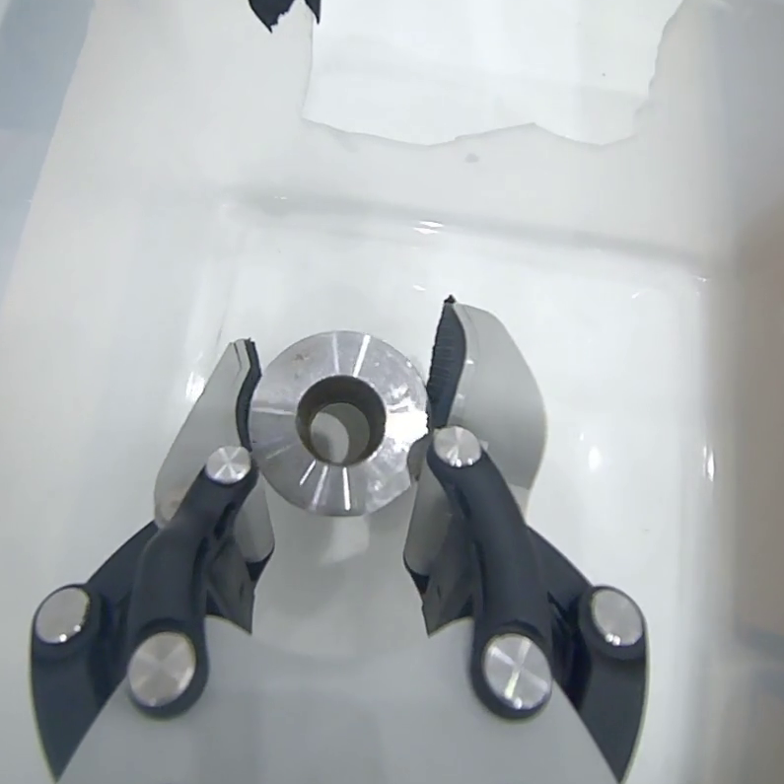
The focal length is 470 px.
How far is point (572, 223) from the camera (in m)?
0.152
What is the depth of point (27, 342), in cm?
8.6
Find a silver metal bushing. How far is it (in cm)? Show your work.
Position in the image: (301, 452)
Endpoints: (309, 513), (363, 333)
Apparent size = √((363 − 309)² + (513 − 333)²) = 188 px
Real size ≈ 3.9 cm
Depth = focal length × real size / apparent size = 470 × 3.9 / 188 = 9.8 cm
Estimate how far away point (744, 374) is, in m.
0.143
